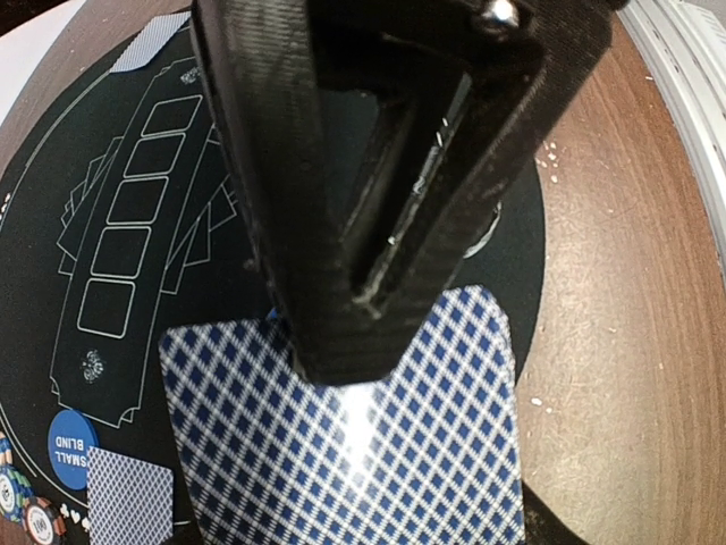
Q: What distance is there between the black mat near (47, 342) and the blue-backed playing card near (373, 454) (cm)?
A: approx 25 cm
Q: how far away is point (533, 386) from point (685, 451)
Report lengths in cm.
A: I'd say 9 cm.
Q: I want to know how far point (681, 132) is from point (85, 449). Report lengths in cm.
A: ~42 cm
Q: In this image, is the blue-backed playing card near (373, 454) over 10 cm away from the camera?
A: No
